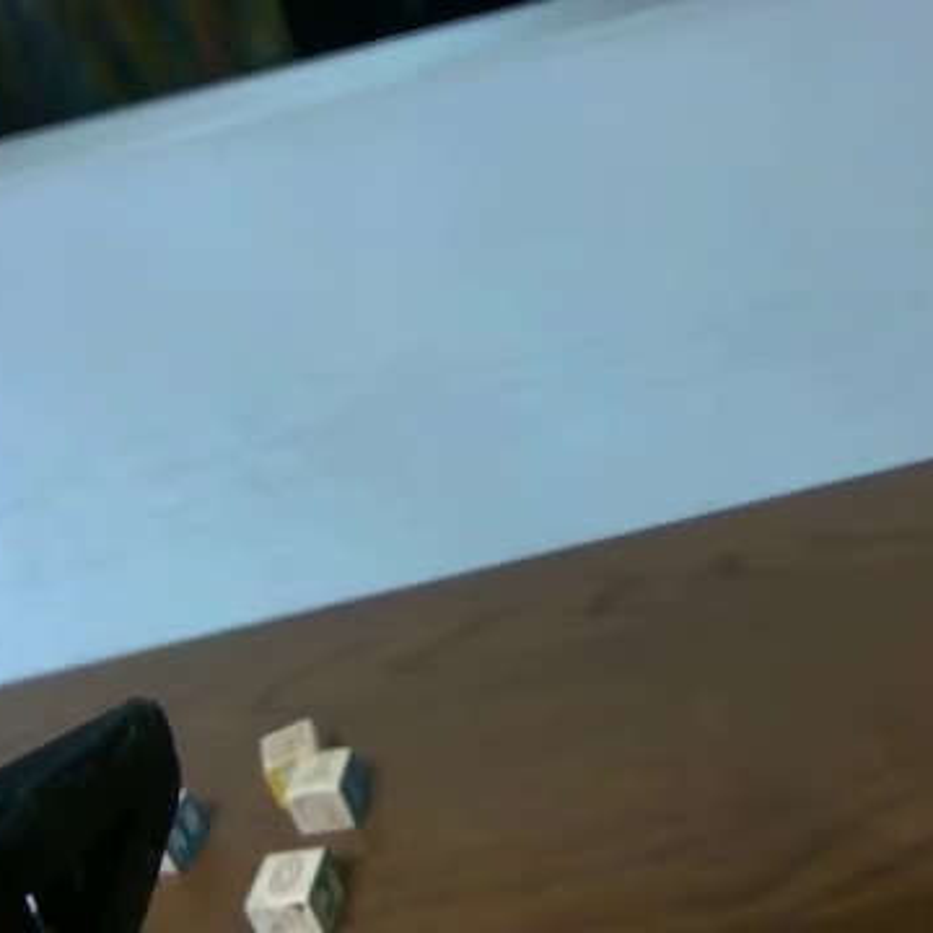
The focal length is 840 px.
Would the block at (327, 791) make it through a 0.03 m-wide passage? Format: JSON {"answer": false}
